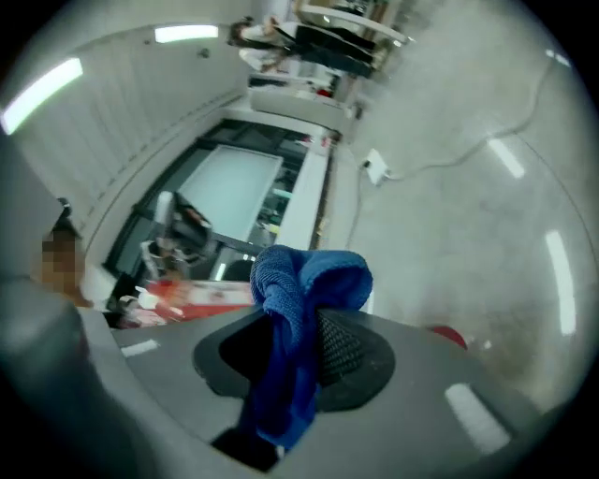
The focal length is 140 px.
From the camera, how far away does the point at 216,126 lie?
2.299 metres

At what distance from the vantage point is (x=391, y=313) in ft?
0.993

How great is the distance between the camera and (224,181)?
5.950 ft

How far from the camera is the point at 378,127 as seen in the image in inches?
25.21

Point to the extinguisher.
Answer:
(451, 335)

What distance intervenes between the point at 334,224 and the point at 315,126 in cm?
231.1

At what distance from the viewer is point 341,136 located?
5.444ft

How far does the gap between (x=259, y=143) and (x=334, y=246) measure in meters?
2.385

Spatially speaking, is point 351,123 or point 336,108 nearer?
point 351,123

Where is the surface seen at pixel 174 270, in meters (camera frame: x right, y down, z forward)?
(-0.235, 0.067, 0.218)

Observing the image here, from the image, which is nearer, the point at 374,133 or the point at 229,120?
the point at 374,133

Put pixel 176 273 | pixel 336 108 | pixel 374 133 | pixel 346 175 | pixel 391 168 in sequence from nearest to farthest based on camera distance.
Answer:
pixel 176 273 → pixel 391 168 → pixel 374 133 → pixel 346 175 → pixel 336 108

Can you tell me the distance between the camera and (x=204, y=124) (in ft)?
6.583

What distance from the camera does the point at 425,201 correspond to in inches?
11.78

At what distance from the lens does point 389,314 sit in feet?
1.007

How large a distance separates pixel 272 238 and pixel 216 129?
8.926 ft

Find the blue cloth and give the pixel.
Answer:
(300, 291)

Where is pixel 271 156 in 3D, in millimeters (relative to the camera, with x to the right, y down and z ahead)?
(-415, -1292, 2124)

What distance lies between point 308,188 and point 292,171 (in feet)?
2.658
